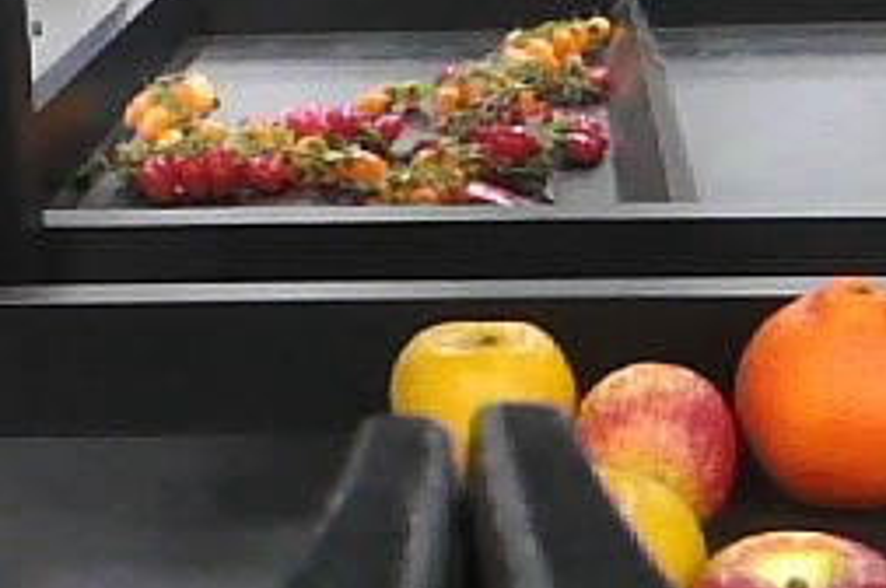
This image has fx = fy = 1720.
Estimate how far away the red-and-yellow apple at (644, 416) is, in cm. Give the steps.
True span ≈ 6.7 cm
Edges: (593, 389), (738, 466)
Apparent span = √((738 - 593)² + (466 - 389)²) = 164 px
Distance from the camera = focal length × true span / apparent span = 1720 × 6.7 / 164 = 70.3 cm
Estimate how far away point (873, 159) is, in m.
1.218
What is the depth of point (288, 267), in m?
0.917
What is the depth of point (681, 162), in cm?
113.1
